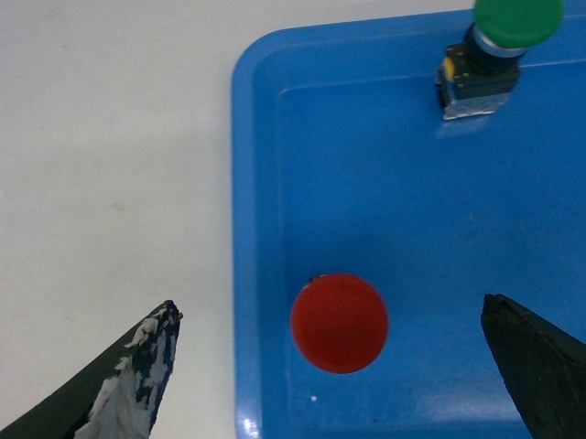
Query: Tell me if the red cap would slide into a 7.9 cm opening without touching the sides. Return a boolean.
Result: true
